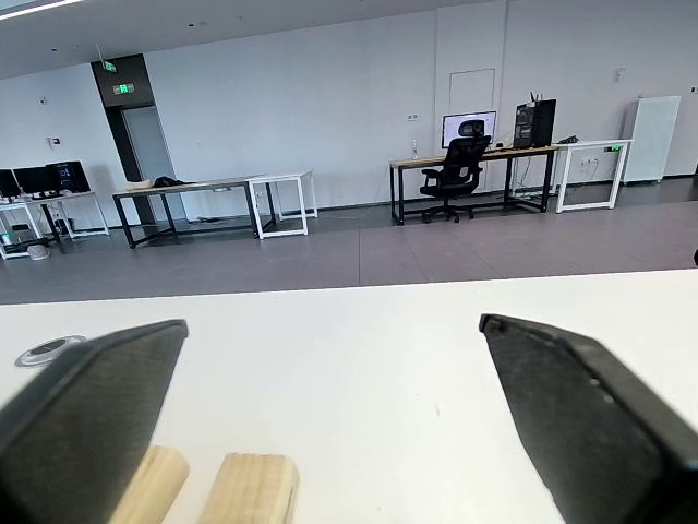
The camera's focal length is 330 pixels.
how far past the surface at (124, 466) is the surface at (232, 347), depth-wise
(in centimeters) A rough figure will do.
Answer:
28
depth of the surface at (27, 439)
(in centimeters) A rough figure will do.
Answer:
5
How far from the camera would you say the surface at (422, 435) is in centimeters? A rough figure will do.
Answer:
22
Tell me: the surface at (512, 335) or the surface at (414, 345), which is nearer the camera?
Answer:
surface at (512, 335)
Estimate the distance between the camera and the surface at (22, 429). (in centimeters) A rough figure will do.
Answer:
5
